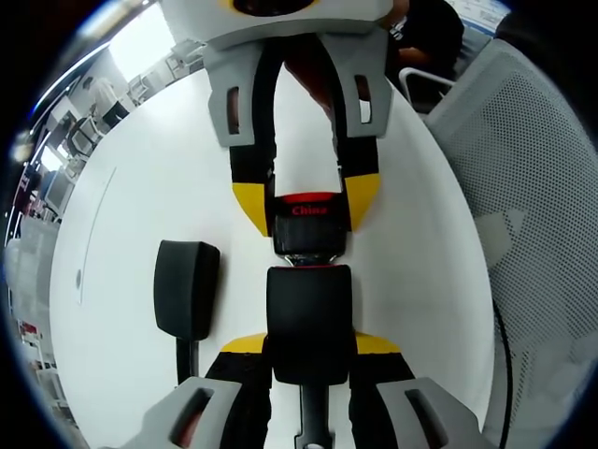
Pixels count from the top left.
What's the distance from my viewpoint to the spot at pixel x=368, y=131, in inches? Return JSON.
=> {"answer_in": 3.7}
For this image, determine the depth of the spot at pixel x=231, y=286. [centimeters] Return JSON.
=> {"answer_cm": 14.0}
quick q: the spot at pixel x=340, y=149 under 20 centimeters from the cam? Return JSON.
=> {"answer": true}
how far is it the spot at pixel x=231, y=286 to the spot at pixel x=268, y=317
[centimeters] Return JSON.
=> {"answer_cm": 5.1}
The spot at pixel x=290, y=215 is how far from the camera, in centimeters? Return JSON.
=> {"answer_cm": 13.0}
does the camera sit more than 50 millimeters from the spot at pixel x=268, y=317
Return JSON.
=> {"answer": true}
